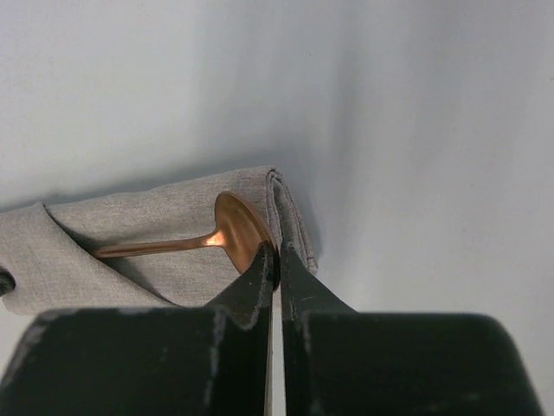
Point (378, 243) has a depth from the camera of 21.2 cm.
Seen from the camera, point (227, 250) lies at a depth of 17.7 cm.
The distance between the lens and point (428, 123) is 18.9 cm.
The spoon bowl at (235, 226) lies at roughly 16.8 cm from the camera.
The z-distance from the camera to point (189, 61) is 21.1 cm.
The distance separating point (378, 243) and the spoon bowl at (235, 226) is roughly 9.6 cm.
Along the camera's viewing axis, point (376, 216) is 20.8 cm out.
